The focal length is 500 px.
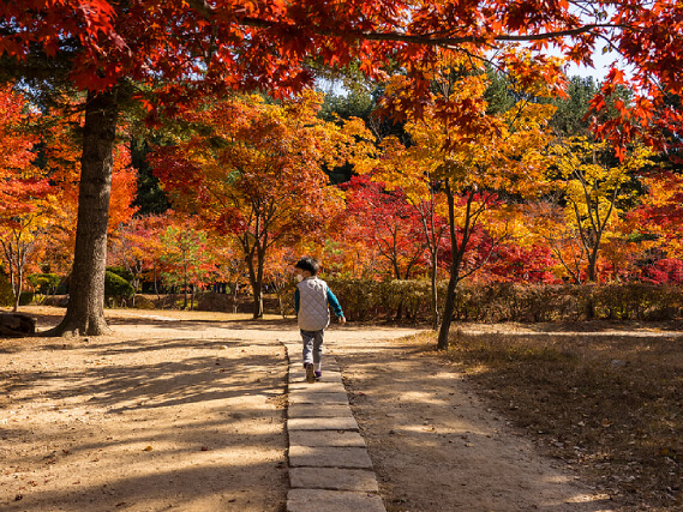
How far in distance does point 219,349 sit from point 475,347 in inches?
156

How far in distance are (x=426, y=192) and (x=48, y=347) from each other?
29.2ft

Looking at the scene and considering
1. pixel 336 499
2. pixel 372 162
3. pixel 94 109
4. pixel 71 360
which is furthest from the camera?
pixel 372 162

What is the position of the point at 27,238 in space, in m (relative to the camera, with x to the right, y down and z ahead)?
(-9.66, -0.55, 15.03)

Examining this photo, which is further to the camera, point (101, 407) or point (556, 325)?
point (556, 325)

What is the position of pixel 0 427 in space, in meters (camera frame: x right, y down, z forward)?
(-2.99, 1.50, 4.28)

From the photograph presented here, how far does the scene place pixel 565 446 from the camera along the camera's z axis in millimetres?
4216

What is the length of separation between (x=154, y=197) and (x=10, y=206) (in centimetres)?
1779

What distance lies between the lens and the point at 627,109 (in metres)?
4.69

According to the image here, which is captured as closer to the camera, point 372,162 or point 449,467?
point 449,467

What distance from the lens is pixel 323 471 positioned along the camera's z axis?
3.24m

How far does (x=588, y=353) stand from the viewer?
25.1ft

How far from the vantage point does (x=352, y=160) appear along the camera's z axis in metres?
12.8

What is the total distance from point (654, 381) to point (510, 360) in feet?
5.38

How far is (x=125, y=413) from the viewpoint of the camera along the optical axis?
467cm

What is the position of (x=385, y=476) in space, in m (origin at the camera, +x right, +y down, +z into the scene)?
(0.30, 1.49, 3.39)

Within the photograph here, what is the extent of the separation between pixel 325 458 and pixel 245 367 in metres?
3.14

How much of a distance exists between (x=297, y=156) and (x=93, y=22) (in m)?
10.4

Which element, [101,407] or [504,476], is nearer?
[504,476]

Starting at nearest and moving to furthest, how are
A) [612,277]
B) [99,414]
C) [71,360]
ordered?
[99,414]
[71,360]
[612,277]

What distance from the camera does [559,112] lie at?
78.4 feet

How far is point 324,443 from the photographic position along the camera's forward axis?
12.3ft

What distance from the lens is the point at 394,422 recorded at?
4475 millimetres
